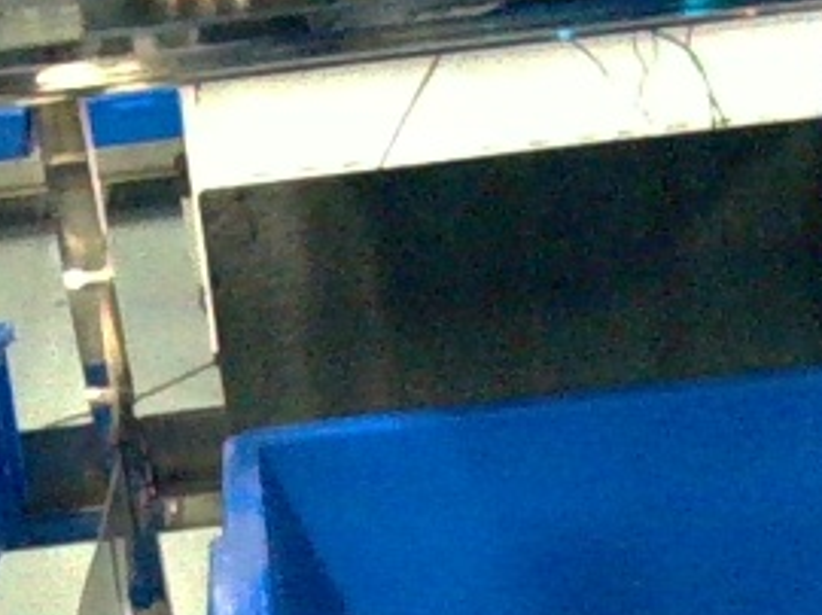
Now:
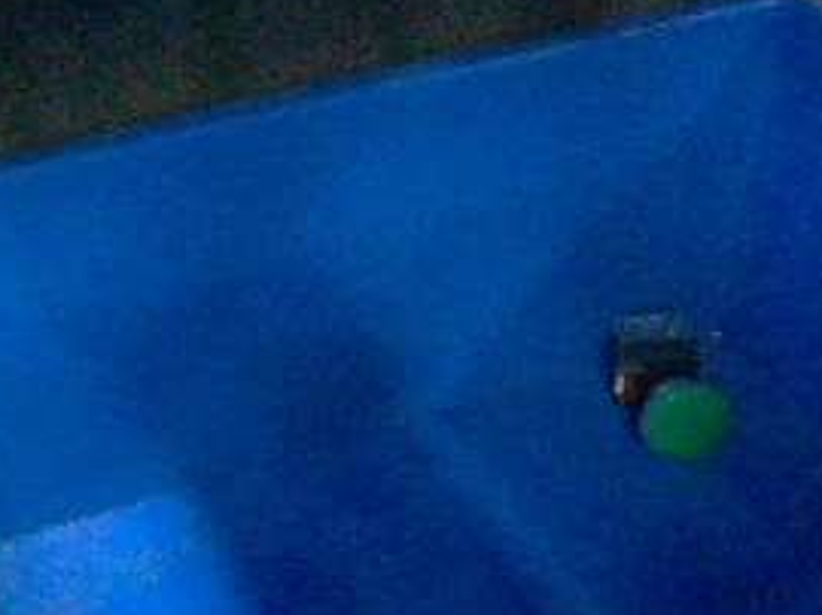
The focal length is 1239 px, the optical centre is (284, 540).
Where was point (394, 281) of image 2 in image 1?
[799, 546]
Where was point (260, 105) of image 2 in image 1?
[698, 383]
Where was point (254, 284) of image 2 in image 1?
[674, 531]
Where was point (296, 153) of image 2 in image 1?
[725, 425]
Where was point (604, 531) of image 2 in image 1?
out of view
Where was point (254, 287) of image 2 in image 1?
[673, 534]
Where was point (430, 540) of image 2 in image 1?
out of view
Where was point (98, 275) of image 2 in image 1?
[546, 505]
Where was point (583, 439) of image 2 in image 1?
out of view
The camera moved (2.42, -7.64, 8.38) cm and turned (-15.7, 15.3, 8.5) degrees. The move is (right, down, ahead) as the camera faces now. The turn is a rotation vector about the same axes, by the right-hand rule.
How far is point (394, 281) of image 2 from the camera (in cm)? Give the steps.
Same point in image 1: (799, 546)
Lens distortion: small
Without the rotation = (799, 546) rotated by (15.7, -15.3, -8.5) degrees = (425, 158)
Disparity in y = 158 − 281 = -123 px
Pixels from centre = 158 − 540 = -382 px
Depth = (focal length × move down − pixels from centre × move ahead) ÷ disparity = (1239 × (-7.64) − (-382) × 8.38) ÷ (-123) = (-9465.96 − (-3201.16)) ÷ (-123) = -6264.8 ÷ (-123) = 50.9 cm
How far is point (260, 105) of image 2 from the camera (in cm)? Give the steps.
Same point in image 1: (698, 383)
Lens distortion: small
Without the rotation = (698, 383) rotated by (15.7, -15.3, -8.5) degrees = (316, -5)
Disparity in y = -5 − 105 = -110 px
Pixels from centre = -5 − 540 = -545 px
Depth = (focal length × move down − pixels from centre × move ahead) ÷ disparity = (1239 × (-7.64) − (-545) × 8.38) ÷ (-110) = (-9465.96 − (-4567.1)) ÷ (-110) = -4898.86 ÷ (-110) = 44.5 cm
